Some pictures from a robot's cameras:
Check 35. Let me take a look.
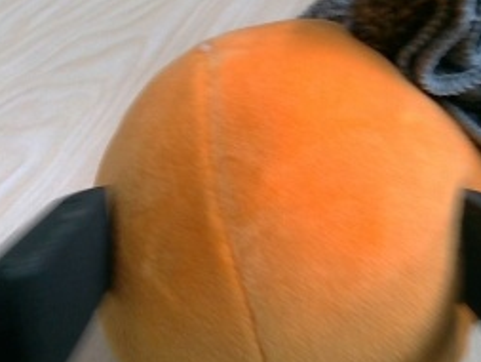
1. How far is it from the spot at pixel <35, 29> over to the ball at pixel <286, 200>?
235 mm.
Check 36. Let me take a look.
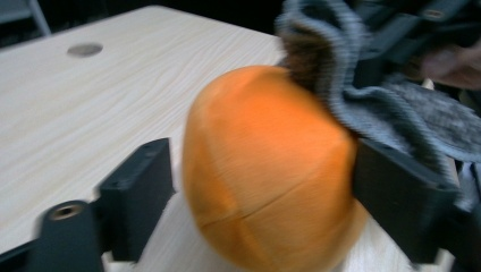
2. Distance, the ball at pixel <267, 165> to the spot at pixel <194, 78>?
272 mm.
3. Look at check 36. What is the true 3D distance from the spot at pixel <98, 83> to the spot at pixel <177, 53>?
130 mm.
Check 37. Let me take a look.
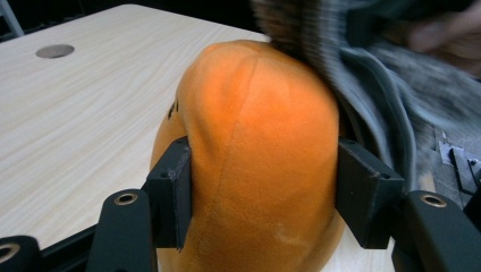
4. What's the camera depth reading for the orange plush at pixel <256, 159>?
80 mm.
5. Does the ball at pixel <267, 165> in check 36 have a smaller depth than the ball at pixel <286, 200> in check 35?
No.
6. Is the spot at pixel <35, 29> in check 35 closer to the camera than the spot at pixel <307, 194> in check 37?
No.
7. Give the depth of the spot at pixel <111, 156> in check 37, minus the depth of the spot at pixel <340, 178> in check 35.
155 mm.
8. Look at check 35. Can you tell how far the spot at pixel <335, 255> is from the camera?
77 mm.
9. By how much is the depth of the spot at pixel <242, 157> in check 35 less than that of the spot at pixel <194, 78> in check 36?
268 mm.
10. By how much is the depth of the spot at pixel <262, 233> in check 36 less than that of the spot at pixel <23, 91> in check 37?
194 mm.
